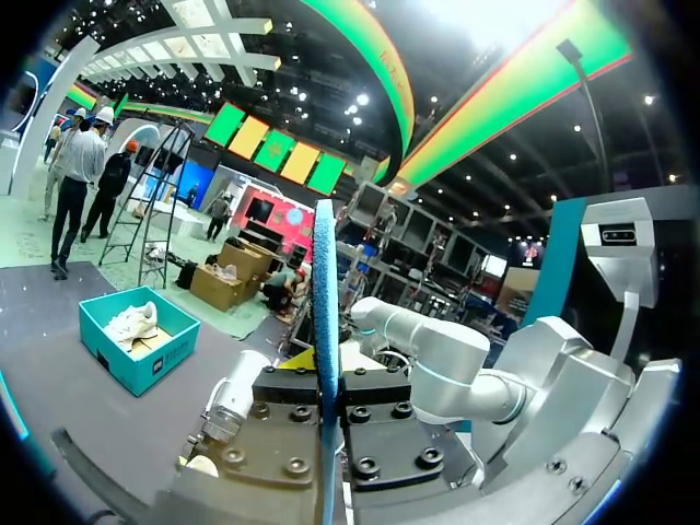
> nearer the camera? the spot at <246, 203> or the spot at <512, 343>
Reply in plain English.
Checking the spot at <246, 203> against the spot at <512, 343>, the one with less depth is the spot at <512, 343>.
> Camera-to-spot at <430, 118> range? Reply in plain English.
The depth of the spot at <430, 118> is 4.38 meters.
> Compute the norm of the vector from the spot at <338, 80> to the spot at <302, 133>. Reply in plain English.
The spot at <338, 80> and the spot at <302, 133> are 2.62 meters apart.
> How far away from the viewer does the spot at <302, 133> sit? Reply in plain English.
The camera sees the spot at <302, 133> at a depth of 6.50 meters.
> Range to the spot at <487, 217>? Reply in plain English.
Looking through the camera, the spot at <487, 217> is about 6.52 meters away.
